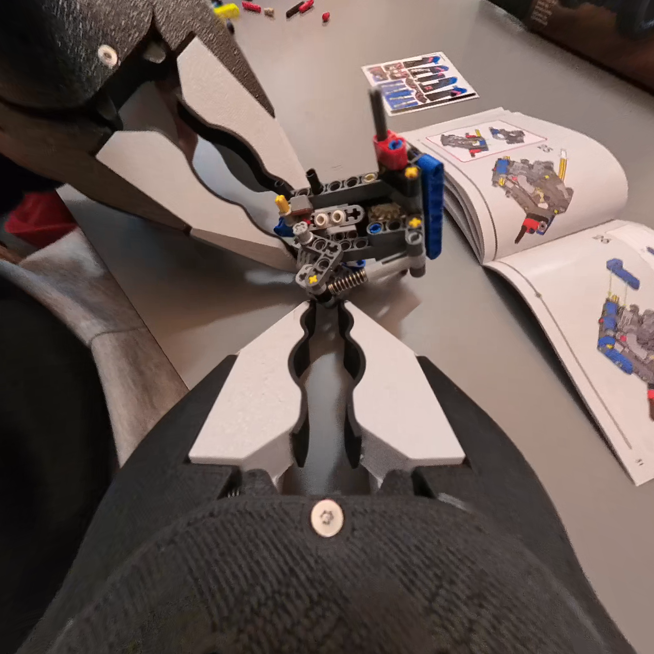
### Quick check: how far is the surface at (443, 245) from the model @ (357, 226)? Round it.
About 9 centimetres, straight-line.

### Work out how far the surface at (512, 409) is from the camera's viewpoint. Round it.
Around 14 centimetres.

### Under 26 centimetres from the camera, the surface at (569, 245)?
Yep.

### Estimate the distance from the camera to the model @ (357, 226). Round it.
That's 13 centimetres.

